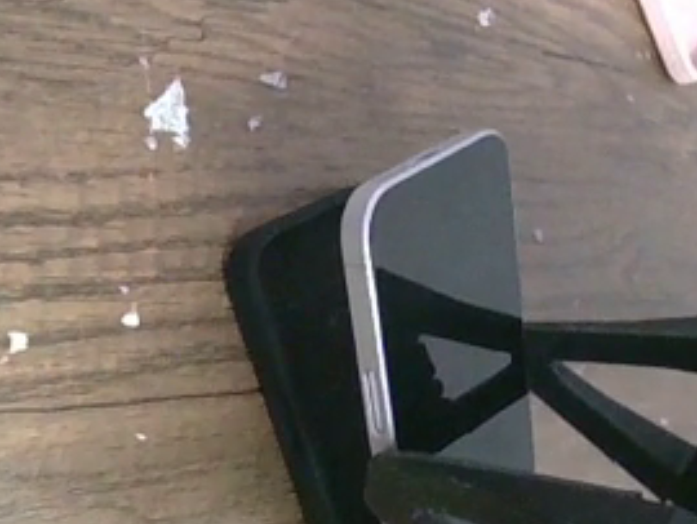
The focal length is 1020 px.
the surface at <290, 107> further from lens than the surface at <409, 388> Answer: yes
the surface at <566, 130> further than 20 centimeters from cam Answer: yes
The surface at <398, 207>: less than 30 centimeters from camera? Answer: yes
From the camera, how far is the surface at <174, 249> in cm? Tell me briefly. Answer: 27.2 centimeters, roughly.
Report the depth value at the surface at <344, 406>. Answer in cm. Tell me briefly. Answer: About 29.1 centimeters from the camera.
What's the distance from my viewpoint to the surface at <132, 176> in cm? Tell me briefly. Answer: 26.4 centimeters.
